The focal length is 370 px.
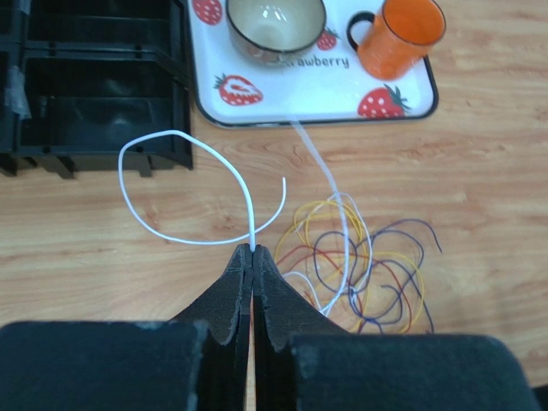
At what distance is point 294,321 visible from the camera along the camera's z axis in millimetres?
77

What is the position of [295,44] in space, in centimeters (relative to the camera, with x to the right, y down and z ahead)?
(2.9, -22.0, 50.9)

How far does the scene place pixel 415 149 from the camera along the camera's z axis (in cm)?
54.3

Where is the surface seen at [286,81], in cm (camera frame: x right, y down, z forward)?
(1.6, -17.4, 52.2)

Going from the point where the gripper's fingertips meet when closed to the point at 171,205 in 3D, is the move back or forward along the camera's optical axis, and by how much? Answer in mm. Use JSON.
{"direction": "forward", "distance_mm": 298}

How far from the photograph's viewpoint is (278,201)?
47.7cm

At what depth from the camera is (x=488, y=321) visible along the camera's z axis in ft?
1.634

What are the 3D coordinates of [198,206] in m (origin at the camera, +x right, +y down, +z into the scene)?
(-0.093, 0.001, 0.453)

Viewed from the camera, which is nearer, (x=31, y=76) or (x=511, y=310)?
(x=31, y=76)

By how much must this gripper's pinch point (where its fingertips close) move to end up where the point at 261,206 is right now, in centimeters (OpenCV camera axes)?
(-0.8, -1.9, 32.1)

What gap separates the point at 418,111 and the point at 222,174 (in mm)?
305

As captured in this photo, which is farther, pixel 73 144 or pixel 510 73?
pixel 510 73

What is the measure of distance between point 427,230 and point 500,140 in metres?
0.203

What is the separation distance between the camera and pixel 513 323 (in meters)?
0.505

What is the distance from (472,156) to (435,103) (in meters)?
0.097

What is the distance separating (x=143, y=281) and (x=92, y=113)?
219 mm

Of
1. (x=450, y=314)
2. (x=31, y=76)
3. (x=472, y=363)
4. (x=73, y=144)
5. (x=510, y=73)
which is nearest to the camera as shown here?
(x=472, y=363)

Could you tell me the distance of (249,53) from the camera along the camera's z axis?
47.9cm

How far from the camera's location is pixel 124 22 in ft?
1.616

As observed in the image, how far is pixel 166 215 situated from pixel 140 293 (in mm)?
95

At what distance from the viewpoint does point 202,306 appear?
86 mm

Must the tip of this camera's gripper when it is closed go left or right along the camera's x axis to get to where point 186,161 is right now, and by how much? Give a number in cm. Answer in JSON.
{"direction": "left", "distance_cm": 9.4}

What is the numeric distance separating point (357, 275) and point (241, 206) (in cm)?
17.1

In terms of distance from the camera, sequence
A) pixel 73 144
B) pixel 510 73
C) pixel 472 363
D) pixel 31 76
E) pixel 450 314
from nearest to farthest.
1. pixel 472 363
2. pixel 31 76
3. pixel 73 144
4. pixel 450 314
5. pixel 510 73

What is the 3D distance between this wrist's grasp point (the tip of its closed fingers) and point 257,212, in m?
0.319

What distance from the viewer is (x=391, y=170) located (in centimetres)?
52.5

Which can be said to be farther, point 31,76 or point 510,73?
point 510,73
